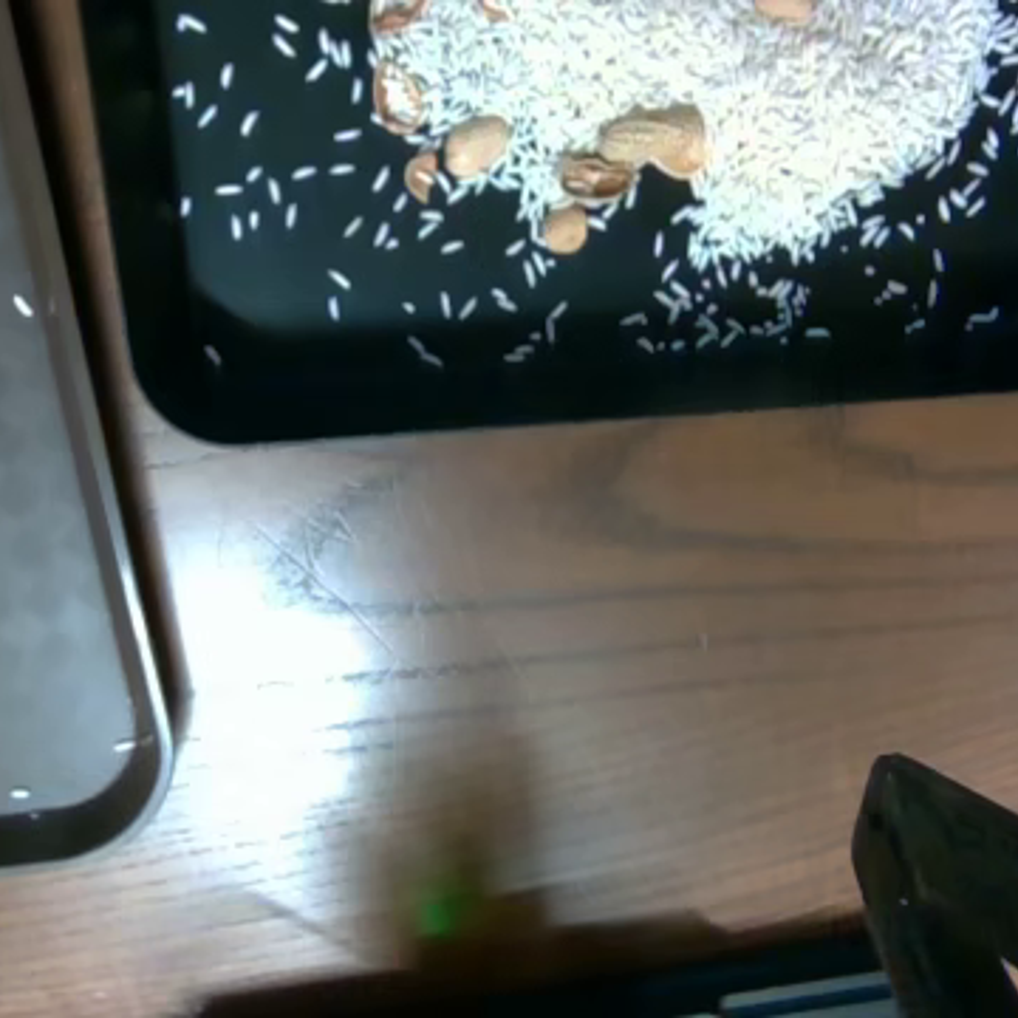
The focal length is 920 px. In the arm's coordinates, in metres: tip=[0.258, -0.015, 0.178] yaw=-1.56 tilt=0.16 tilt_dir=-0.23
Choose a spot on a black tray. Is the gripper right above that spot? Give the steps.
Black tray: at (258, 371)
Going straight down, the gripper lands at: (364, 448)
Offset right in the picture ≈ -0.031 m
Offset up in the picture ≈ 0.023 m
Picture right, in the arm's axes = (cos(yaw), sin(yaw)) = (cos(-1.56), sin(-1.56)) = (0.011, -1.000)
Picture up, in the arm's axes = (-sin(yaw), cos(yaw)) = (1.000, 0.011)
Move = offset right · picture right + offset up · picture up = -0.031 · (0.011, -1.000) + 0.023 · (1.000, 0.011) = (0.023, 0.031) m
Target = tip + move = (0.258, -0.015) + (0.023, 0.031) = (0.281, 0.016) m
Length of the move = √(0.023² + 0.031²) = 0.039 m
Lined up (within 0.02 m)? 0.039 ≥ 0.02, so no
